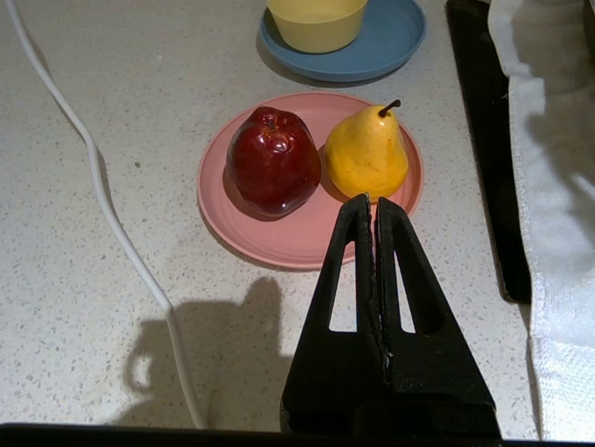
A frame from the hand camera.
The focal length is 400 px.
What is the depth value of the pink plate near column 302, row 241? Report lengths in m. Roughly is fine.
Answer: approx. 0.35 meters
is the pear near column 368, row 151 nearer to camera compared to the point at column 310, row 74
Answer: yep
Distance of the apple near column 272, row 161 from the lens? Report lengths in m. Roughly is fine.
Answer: approx. 0.30 meters
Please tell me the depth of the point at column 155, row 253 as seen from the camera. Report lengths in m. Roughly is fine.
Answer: approx. 0.36 meters
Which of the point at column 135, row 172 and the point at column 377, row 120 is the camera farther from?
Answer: the point at column 135, row 172
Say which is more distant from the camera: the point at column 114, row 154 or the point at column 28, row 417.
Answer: the point at column 114, row 154
